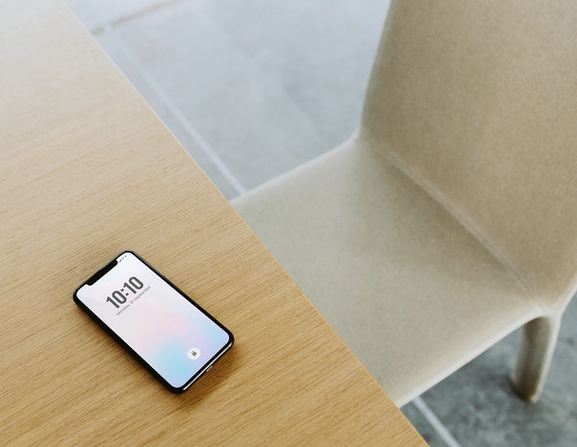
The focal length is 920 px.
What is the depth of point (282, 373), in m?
0.834
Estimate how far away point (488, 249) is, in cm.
113.0
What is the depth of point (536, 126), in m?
1.004
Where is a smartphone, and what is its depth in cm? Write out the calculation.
Location: (154, 320)
Endpoints: (94, 274), (212, 364)
Apparent span = √((212 - 94)² + (364 - 274)²) = 148 px
Actual span ≈ 13.8 cm
Distance from the camera = focal length × actual span / apparent span = 920 × 13.8 / 148 = 85.8 cm
